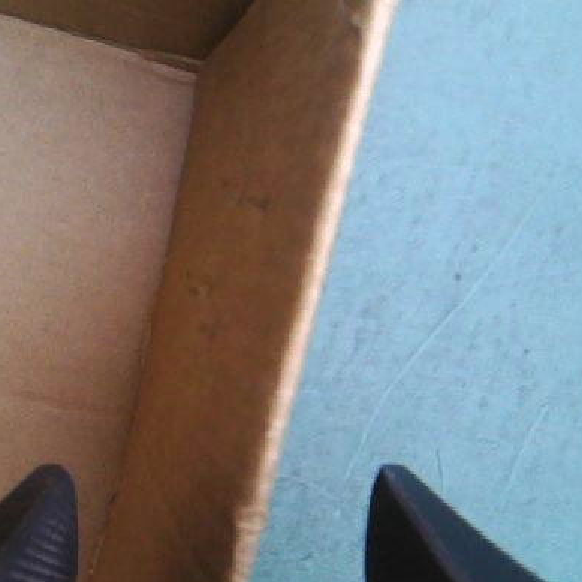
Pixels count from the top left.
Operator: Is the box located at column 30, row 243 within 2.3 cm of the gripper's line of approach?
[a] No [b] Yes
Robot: [a] No
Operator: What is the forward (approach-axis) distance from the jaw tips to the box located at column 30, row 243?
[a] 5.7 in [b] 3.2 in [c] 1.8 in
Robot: [b] 3.2 in
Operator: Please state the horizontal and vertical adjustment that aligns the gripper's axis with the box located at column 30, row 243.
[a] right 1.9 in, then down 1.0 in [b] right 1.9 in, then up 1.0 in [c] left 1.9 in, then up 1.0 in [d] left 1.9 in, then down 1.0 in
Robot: [c] left 1.9 in, then up 1.0 in
